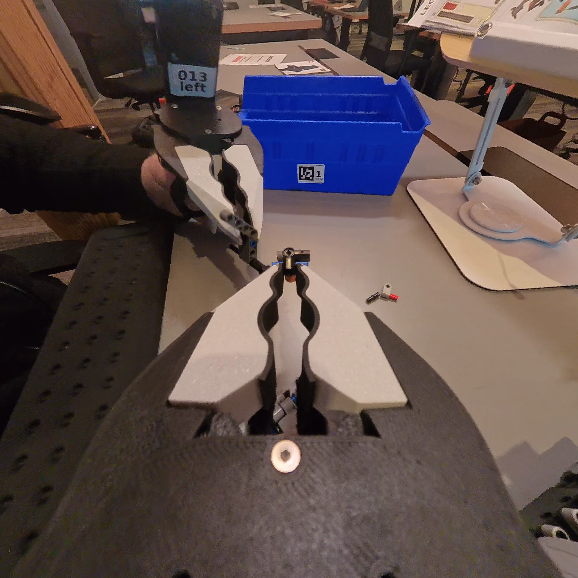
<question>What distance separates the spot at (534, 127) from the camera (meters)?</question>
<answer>1.70 m</answer>
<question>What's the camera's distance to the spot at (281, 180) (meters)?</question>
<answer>0.38 m</answer>
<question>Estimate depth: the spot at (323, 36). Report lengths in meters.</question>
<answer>3.69 m</answer>
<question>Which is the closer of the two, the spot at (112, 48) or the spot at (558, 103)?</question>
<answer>the spot at (112, 48)</answer>
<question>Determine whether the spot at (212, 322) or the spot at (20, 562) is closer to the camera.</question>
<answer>the spot at (212, 322)</answer>
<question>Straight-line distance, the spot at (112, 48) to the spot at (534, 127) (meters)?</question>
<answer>3.04 m</answer>
